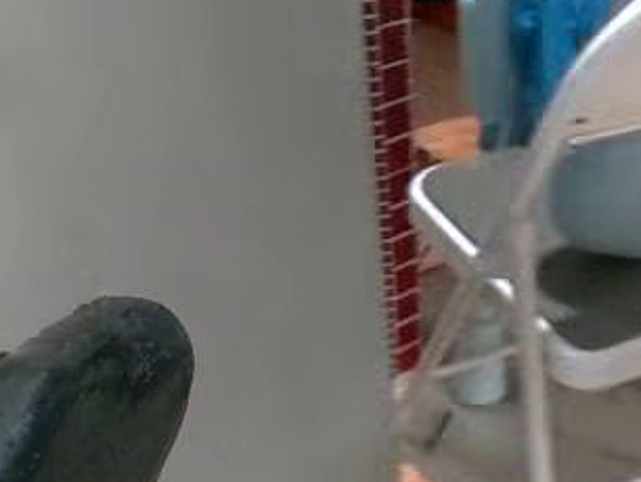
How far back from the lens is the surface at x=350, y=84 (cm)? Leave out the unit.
54.6
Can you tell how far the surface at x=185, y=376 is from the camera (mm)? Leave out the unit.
102
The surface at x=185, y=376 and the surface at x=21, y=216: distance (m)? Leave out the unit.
0.348
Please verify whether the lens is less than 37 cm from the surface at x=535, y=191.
no
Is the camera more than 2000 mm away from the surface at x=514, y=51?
no
